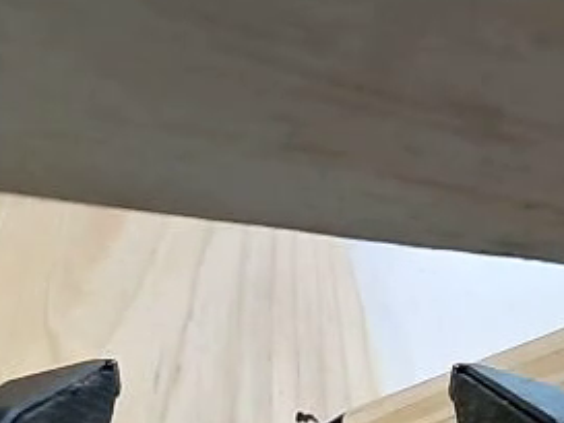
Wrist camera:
<question>In this picture, how far from the camera is point (525, 190), in cm? Use a full sentence.</question>
<answer>Measured from the camera, point (525, 190) is 6.3 centimeters away.</answer>
<question>In this picture, how far from the camera is point (562, 417), in cm? Use a full sentence.</question>
<answer>Measured from the camera, point (562, 417) is 6.6 centimeters away.</answer>
<question>In this picture, how far from the camera is point (224, 9), in cm? Use a full sentence.</question>
<answer>Measured from the camera, point (224, 9) is 4.4 centimeters away.</answer>
